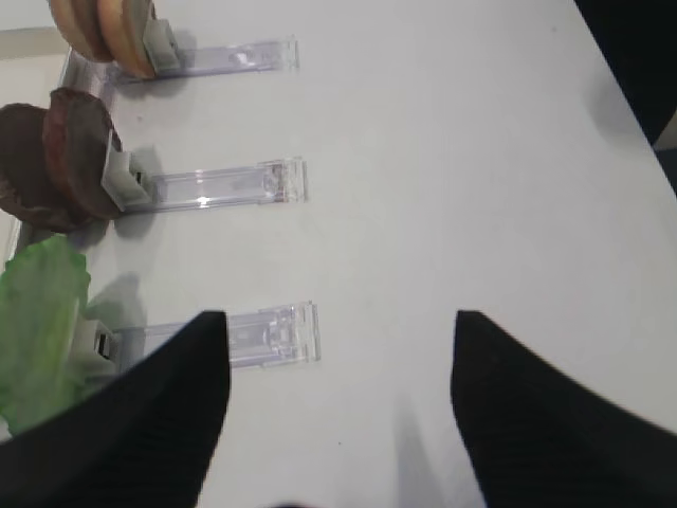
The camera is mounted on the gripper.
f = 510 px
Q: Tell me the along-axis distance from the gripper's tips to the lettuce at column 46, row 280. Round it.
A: Approximately 0.16 m.
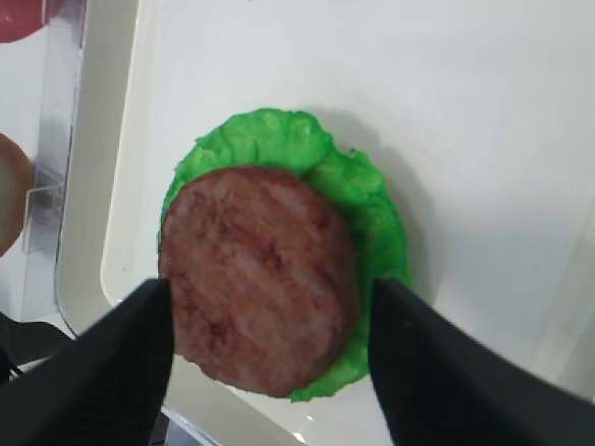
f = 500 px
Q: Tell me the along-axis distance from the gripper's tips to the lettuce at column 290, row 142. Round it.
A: Approximately 0.08 m.
